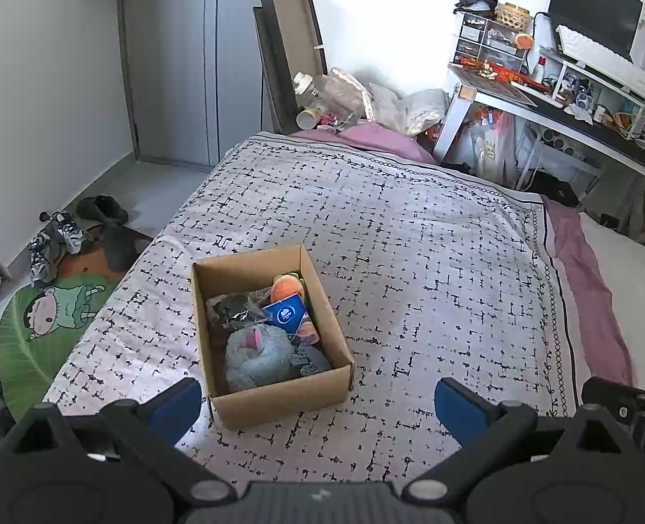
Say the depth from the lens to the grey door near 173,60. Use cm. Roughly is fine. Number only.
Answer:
139
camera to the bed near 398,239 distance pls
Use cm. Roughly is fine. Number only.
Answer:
67
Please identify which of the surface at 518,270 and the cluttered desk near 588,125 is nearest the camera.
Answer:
surface at 518,270
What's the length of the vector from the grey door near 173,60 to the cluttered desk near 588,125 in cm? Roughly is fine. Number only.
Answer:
161
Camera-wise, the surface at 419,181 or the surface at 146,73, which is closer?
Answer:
surface at 419,181
